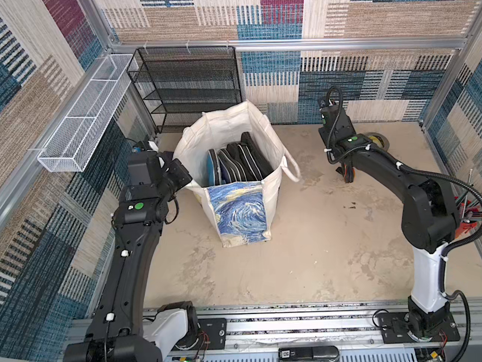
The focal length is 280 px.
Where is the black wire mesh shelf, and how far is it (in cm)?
(176, 84), 110.2 cm
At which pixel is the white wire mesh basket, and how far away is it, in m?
(71, 147), 0.717 m
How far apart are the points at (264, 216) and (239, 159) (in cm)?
20.2
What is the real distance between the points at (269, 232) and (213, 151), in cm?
32.6
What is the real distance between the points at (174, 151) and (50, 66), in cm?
36.3
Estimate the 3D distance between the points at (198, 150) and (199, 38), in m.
0.379
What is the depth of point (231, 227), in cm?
82.5
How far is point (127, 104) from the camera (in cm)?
108.3
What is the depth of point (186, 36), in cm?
94.4
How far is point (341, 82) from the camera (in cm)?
111.3
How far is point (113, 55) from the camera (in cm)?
94.2
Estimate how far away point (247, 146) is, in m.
0.952
